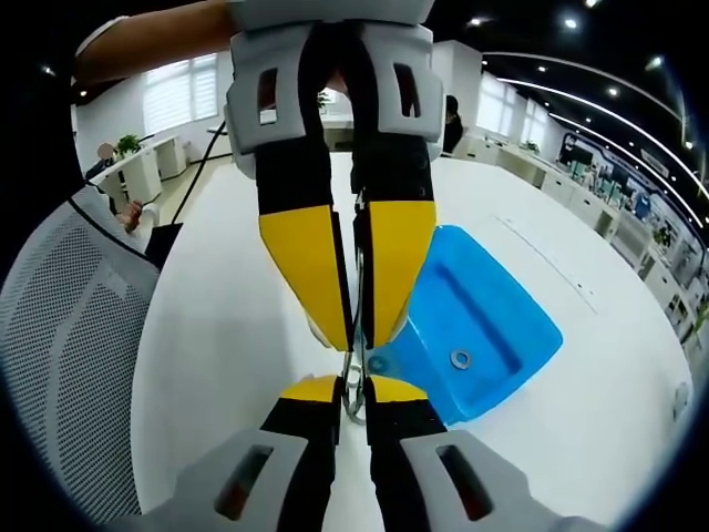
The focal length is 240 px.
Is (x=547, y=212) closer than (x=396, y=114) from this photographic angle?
No

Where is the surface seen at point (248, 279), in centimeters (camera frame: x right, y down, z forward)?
(-11.3, 0.9, 22.6)

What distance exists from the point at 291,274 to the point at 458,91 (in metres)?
4.652

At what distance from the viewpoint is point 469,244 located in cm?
22.1

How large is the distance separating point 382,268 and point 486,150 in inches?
131.31

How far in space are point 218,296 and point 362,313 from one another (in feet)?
0.617

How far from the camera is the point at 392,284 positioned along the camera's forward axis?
0.071 metres

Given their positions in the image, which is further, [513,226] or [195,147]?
[195,147]

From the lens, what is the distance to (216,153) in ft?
10.875

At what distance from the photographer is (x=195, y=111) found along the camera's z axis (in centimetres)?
267.2

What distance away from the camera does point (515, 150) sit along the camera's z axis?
92.13 inches

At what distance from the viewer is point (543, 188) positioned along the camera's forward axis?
182.6 cm

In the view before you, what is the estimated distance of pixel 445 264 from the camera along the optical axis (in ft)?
0.827

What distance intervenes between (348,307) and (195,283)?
0.224m

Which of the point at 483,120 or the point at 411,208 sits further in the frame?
the point at 483,120

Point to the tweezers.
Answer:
(356, 366)

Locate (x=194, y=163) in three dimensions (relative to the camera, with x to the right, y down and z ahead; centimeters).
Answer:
(-309.4, -204.6, 331.9)

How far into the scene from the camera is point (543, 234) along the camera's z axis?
0.385m
